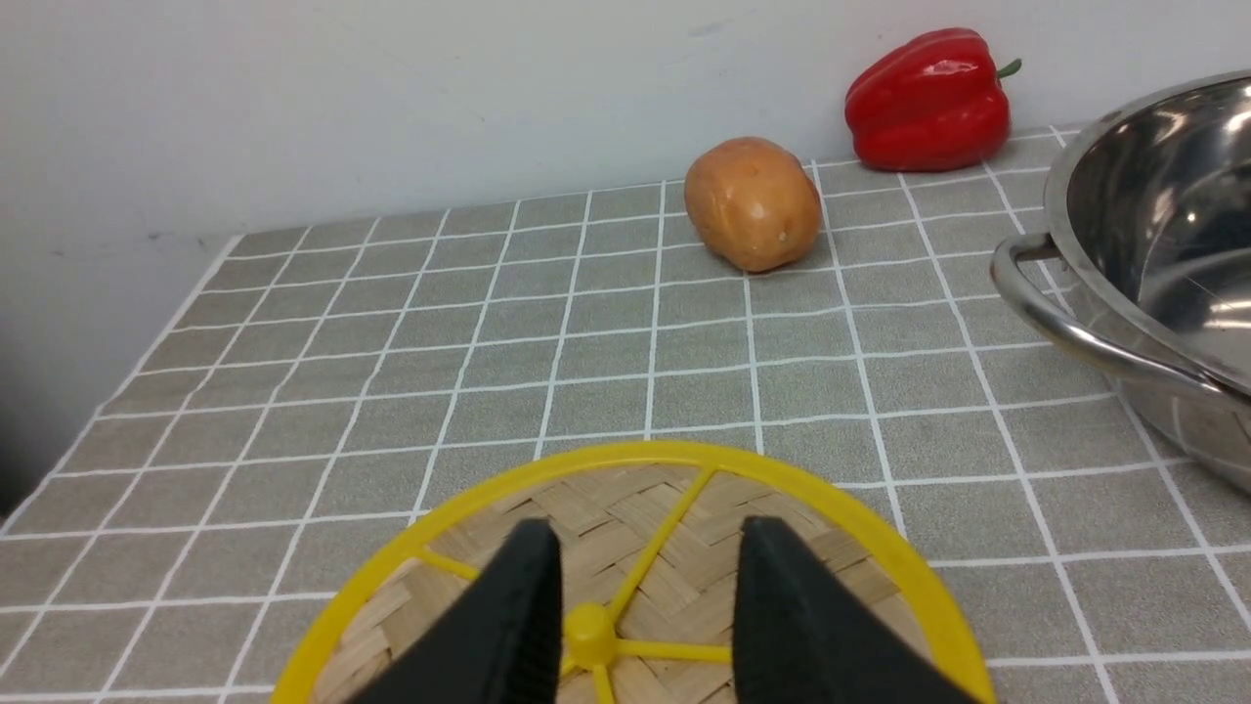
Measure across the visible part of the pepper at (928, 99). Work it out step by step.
Physical size ~ 8.5 cm
Endpoints: (846, 97), (1008, 101)
Apparent size = sqrt((1008 - 846)**2 + (101 - 97)**2) = 162 px
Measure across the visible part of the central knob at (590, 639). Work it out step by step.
Physical size ~ 1.8 cm
Endpoints: (582, 603), (597, 665)
Apparent size = sqrt((597 - 582)**2 + (665 - 603)**2) = 64 px
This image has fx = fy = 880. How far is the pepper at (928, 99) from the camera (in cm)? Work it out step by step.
Distance = focal length * physical size / apparent size = 880 * 8.5 / 162 = 46.2 cm
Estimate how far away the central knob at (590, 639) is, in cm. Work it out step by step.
Distance = focal length * physical size / apparent size = 880 * 1.8 / 64 = 24.8 cm
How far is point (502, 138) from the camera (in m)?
0.541
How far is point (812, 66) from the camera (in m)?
0.508
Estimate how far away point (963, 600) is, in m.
0.286
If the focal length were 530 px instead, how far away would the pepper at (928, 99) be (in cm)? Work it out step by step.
Distance = focal length * physical size / apparent size = 530 * 8.5 / 162 = 27.8 cm
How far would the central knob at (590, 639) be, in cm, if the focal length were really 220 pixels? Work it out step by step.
Distance = focal length * physical size / apparent size = 220 * 1.8 / 64 = 6.2 cm
